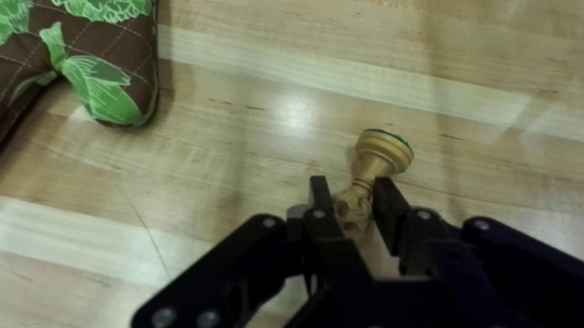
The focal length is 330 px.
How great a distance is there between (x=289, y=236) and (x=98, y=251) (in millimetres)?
118

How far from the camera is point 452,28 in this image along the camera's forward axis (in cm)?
23.0

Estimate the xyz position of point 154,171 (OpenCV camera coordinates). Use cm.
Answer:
(-7.9, 0.4, 19.3)

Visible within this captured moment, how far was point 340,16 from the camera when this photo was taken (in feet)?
0.76

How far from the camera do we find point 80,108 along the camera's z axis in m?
0.20

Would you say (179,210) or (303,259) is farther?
(179,210)

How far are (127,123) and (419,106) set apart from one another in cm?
17.2

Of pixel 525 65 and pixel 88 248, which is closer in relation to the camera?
pixel 88 248

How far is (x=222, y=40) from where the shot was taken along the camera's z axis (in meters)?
0.22

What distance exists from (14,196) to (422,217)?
213 mm

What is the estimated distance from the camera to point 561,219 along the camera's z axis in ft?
0.61

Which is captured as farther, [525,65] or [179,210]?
[525,65]

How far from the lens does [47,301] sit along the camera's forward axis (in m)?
0.17

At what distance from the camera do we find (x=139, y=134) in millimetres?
200

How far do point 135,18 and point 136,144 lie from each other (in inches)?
2.91

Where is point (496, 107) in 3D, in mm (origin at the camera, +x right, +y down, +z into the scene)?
(128, -36, 210)

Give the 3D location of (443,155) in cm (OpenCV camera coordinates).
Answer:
(9.0, -0.5, 19.8)

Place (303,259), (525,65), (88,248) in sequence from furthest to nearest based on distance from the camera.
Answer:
(525,65) → (88,248) → (303,259)

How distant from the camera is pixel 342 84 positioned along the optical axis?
0.700 feet

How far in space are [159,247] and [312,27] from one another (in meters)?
0.17

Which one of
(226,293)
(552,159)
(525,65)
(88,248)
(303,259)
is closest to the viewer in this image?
(226,293)

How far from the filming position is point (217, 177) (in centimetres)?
19.2

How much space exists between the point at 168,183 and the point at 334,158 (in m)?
0.10
